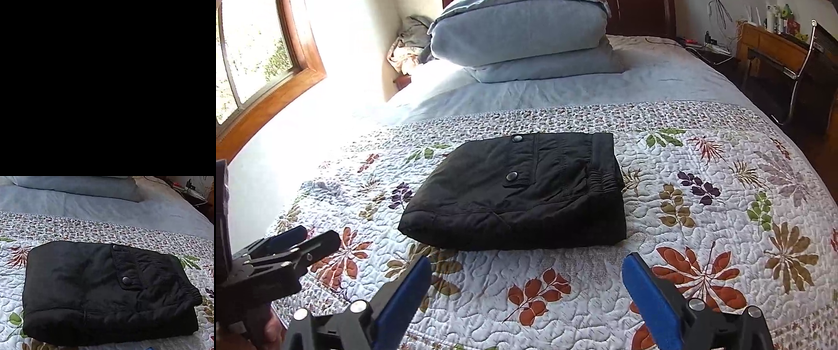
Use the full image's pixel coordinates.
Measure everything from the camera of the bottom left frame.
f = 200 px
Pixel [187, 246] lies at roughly 28.3in from the camera.
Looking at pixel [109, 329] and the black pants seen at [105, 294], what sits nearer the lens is pixel [109, 329].
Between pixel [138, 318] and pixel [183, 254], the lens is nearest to pixel [138, 318].
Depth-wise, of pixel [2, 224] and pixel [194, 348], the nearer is pixel [194, 348].
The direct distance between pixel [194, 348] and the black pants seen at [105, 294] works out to 8.4in.
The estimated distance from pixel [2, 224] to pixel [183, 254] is 23.1in.
